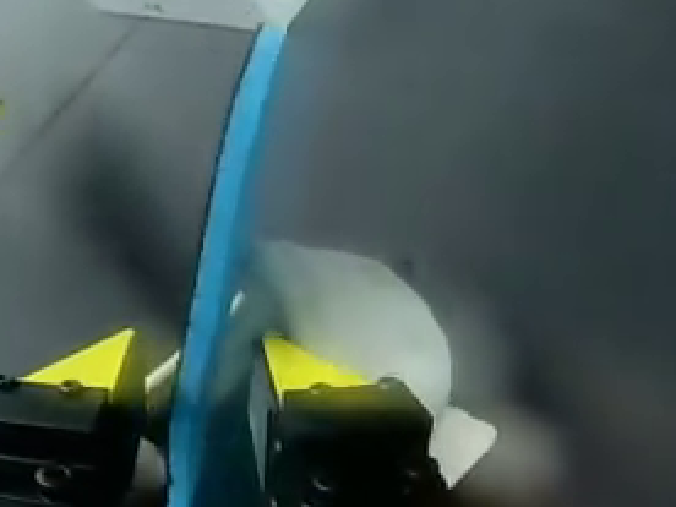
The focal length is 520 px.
Depth to the surface at (x=182, y=297), please. Round it. About 0.29 meters.
Between the surface at (x=319, y=407) and the surface at (x=498, y=292), what's closest to the camera? The surface at (x=319, y=407).
Would you say the surface at (x=150, y=206) or the surface at (x=121, y=108) is farther from the camera? The surface at (x=121, y=108).
The surface at (x=121, y=57) is less than 1 meter from camera, true? Yes or no? Yes.
Please give distance of the surface at (x=121, y=57) from the surface at (x=498, y=292). Round it. About 0.44 meters.
